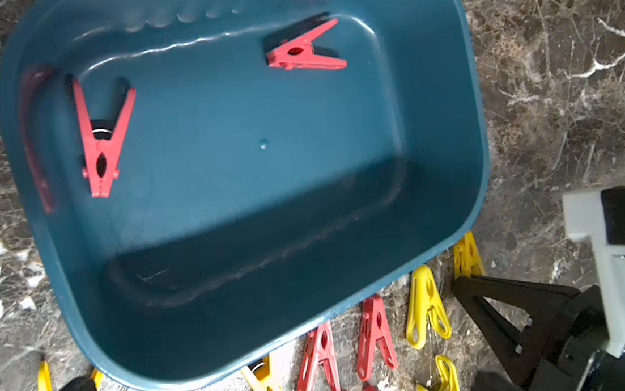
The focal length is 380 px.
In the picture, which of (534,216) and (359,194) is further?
(534,216)

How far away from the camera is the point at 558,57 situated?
404mm

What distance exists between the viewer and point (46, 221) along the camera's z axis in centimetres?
13.3

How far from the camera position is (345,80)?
26.8 centimetres

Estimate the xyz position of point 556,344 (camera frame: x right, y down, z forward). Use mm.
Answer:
(153, 87, 263)

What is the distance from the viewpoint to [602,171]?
1.496ft

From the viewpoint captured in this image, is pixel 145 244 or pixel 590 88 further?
pixel 590 88

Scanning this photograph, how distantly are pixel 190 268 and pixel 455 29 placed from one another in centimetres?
20.8

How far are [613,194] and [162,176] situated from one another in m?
0.26

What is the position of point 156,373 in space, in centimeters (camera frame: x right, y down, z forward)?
(-6.6, 6.9, 15.9)

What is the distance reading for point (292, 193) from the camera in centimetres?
25.3

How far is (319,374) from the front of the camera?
0.912ft

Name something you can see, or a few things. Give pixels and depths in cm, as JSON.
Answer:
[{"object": "storage box", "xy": [245, 197], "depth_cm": 23.6}]

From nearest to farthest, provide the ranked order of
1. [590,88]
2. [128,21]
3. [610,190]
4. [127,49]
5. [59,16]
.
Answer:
[59,16]
[128,21]
[127,49]
[610,190]
[590,88]

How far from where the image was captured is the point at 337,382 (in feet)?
0.90

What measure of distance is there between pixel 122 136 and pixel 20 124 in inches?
2.43

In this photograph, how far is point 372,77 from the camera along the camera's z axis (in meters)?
0.28

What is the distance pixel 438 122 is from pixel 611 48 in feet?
1.07
